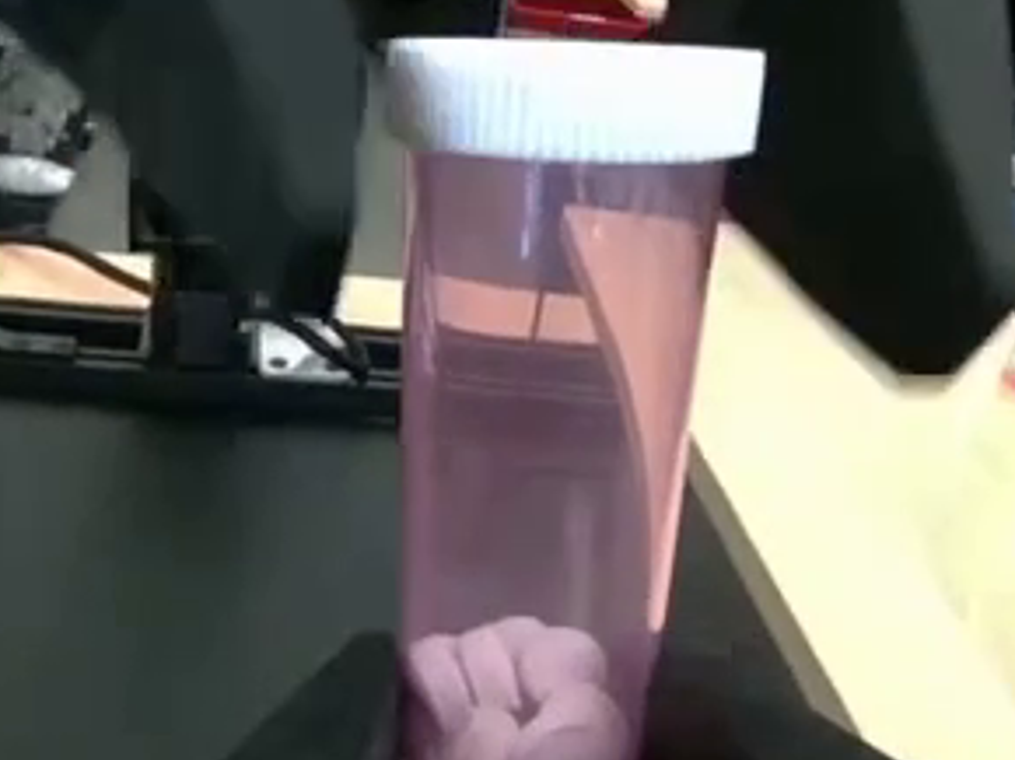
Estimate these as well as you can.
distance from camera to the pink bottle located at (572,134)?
7.2 cm
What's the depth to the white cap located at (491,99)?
7.2 cm
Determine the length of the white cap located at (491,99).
2.5 cm
